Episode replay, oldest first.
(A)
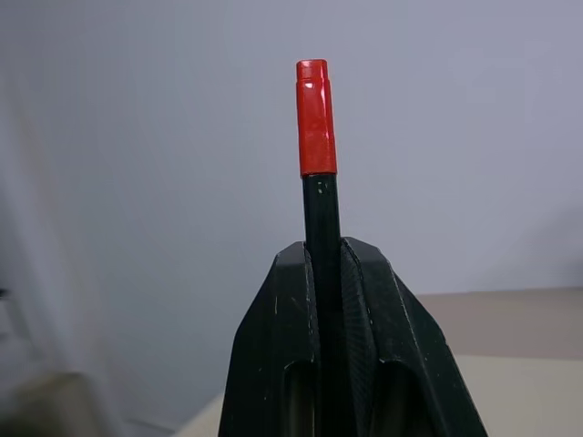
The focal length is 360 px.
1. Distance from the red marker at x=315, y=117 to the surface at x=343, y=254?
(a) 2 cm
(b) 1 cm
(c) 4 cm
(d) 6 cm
(c)
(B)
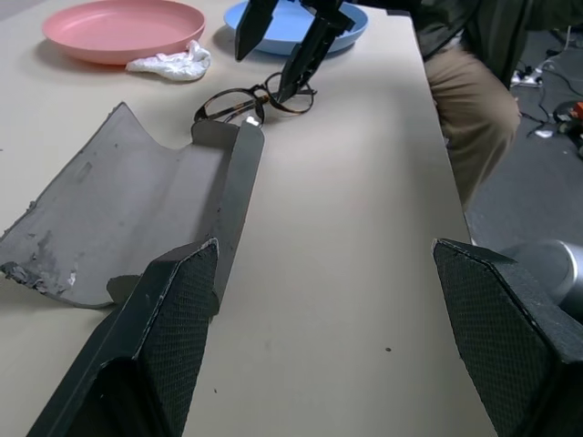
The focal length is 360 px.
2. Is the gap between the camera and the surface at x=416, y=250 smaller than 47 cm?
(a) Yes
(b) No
(a)
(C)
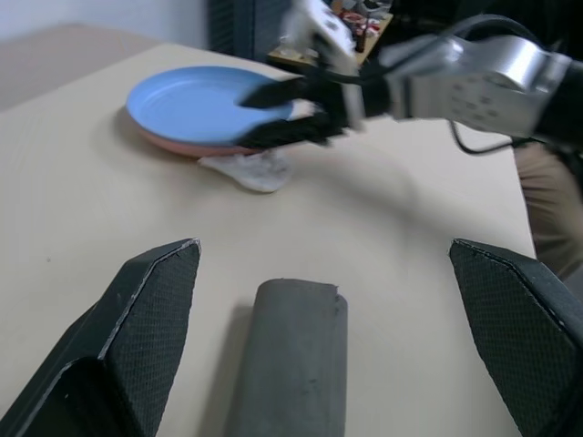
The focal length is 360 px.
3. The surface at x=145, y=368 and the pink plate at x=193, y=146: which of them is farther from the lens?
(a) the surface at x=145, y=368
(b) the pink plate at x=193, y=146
(b)
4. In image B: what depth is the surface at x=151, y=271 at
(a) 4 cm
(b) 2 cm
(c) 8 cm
(c)
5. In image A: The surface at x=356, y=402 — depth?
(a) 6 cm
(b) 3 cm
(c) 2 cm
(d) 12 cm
(a)
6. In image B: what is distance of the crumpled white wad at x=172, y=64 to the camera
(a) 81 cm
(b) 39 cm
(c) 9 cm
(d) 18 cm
(b)
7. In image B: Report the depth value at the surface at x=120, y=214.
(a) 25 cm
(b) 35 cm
(a)
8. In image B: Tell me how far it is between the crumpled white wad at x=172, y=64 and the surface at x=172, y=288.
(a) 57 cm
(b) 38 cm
(b)
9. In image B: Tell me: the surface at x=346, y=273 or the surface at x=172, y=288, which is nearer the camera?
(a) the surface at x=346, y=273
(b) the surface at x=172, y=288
(b)
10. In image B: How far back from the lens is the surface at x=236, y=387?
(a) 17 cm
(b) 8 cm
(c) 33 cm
(a)
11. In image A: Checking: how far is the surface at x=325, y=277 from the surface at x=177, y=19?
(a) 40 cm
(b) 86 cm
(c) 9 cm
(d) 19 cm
(b)
